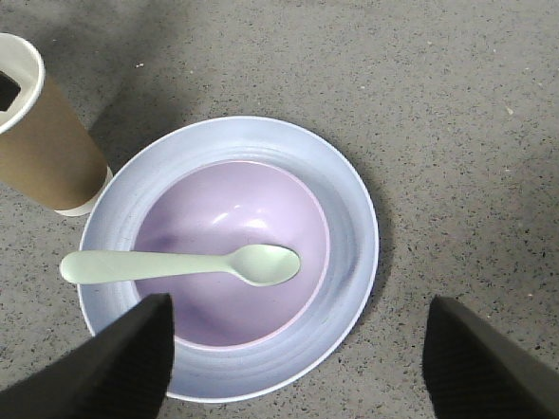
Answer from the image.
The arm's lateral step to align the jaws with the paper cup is 171 mm left.
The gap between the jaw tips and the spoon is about 223 mm.
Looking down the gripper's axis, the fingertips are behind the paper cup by 221 mm.
